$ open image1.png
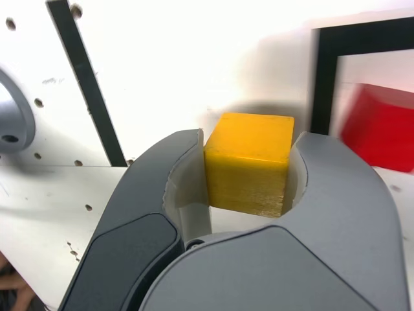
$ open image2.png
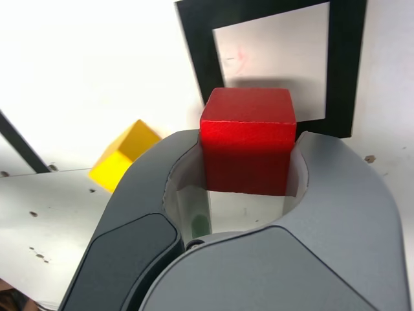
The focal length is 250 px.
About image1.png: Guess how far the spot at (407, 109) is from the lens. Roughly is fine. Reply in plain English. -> It's roughly 14 cm from the lens.
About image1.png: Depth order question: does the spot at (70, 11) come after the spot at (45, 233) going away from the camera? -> No
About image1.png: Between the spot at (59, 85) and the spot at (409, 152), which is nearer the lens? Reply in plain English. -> Pretty sure it's the spot at (409, 152).
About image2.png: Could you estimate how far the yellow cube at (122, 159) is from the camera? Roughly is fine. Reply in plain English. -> Close to 16 cm.
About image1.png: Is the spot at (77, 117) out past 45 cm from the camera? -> No
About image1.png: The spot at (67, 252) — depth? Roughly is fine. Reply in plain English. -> Its depth is about 38 cm.
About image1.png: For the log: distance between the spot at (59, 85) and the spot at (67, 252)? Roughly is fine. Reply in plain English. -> 27 cm
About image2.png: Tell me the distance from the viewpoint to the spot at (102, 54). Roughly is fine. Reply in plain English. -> The spot at (102, 54) sits about 16 cm away.
